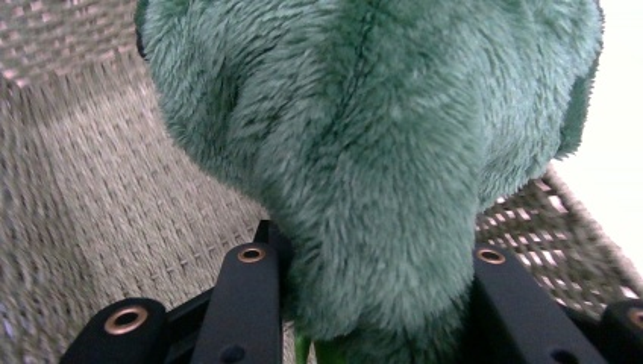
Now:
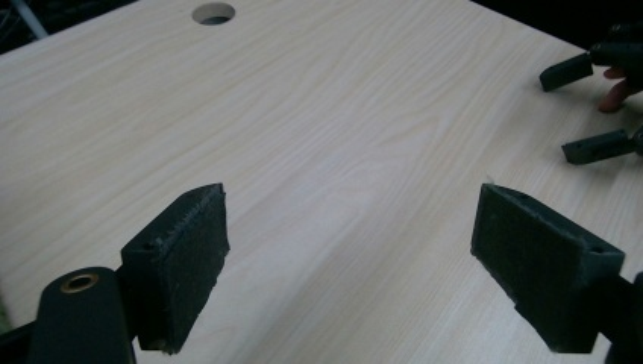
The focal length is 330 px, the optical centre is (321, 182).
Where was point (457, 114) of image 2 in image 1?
out of view
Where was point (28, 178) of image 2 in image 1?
out of view
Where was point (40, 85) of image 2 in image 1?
out of view
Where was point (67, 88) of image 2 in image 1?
out of view
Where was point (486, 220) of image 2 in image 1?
on the gripper
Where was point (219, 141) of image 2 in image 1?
out of view
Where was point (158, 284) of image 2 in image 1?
on the gripper
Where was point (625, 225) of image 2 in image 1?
out of view
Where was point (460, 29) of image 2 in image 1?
out of view
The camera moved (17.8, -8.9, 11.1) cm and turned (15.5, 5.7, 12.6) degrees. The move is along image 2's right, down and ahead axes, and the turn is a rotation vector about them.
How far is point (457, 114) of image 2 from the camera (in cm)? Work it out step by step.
In image 1: out of view, so can't triangulate
Estimated depth ~ 30.8 cm
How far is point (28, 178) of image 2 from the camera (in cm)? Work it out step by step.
In image 1: out of view, so can't triangulate
Estimated depth ~ 25.0 cm
